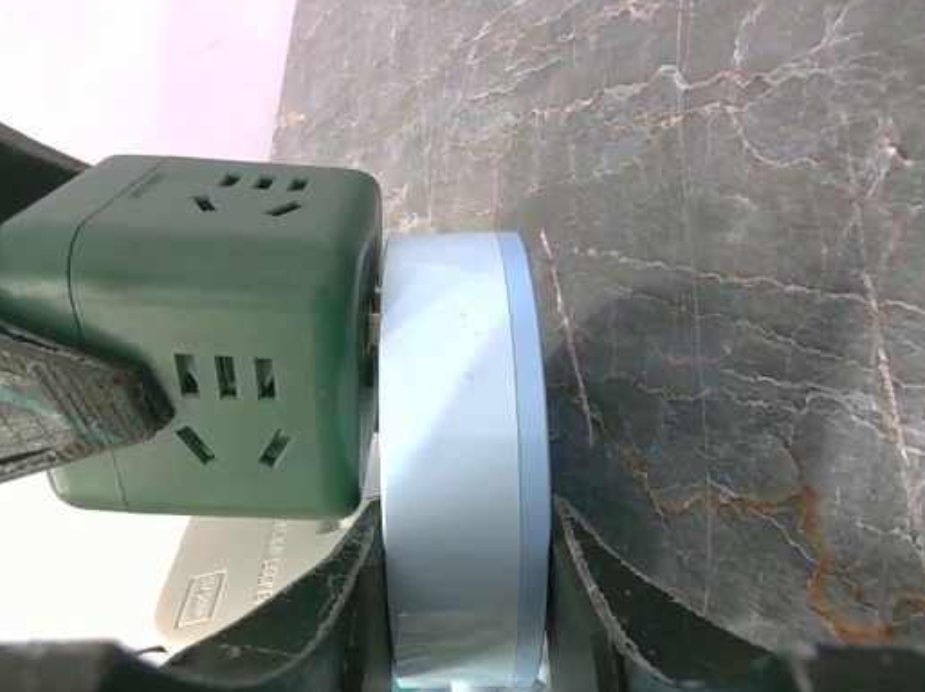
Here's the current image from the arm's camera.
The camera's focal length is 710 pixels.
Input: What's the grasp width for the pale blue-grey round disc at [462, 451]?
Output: 2.7 centimetres
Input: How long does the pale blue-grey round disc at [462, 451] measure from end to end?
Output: 8.6 centimetres
